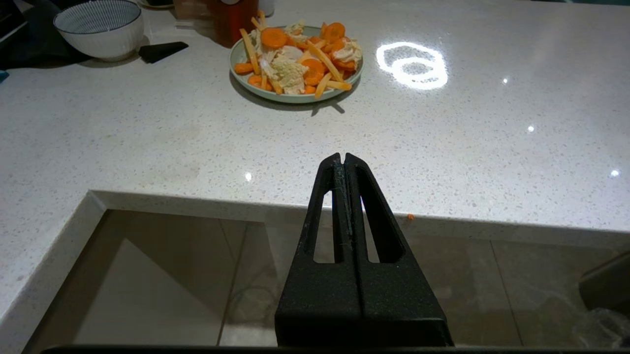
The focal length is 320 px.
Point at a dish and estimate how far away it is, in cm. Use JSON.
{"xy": [298, 70], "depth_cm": 42.9}
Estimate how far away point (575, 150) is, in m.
0.403
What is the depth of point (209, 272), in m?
0.822
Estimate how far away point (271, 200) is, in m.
0.337
